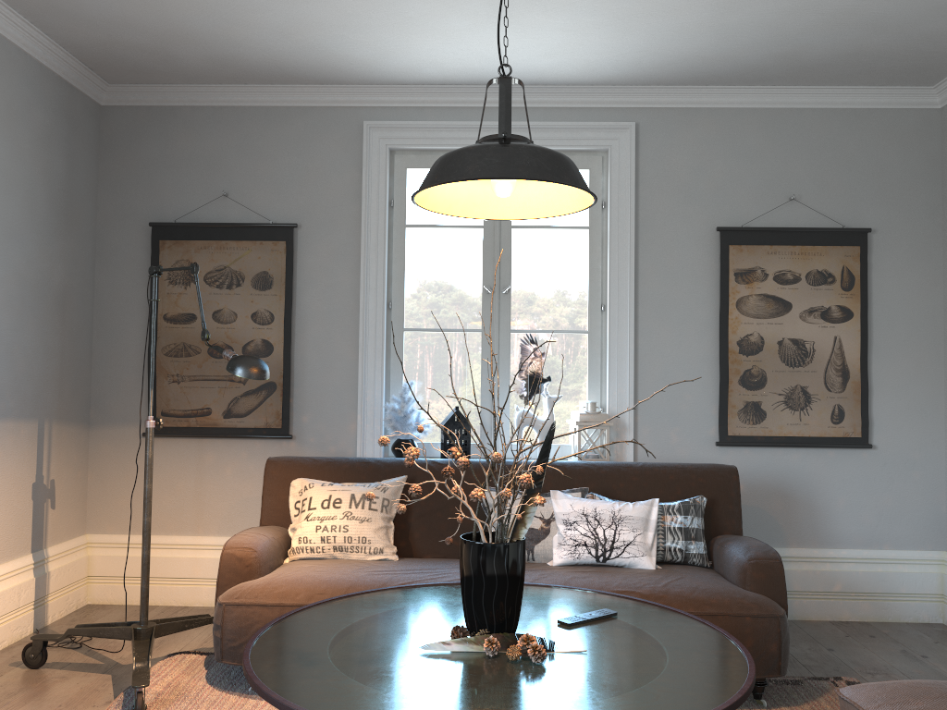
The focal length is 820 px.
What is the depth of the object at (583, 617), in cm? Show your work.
Edges: (558, 626), (616, 610)
Real size ~ 17.4 cm
Size in the image = sqrt((616 - 558)**2 + (626 - 610)**2) = 60 px
Distance from the camera = focal length * real size / size in the image = 820 * 17.4 / 60 = 237.8 cm
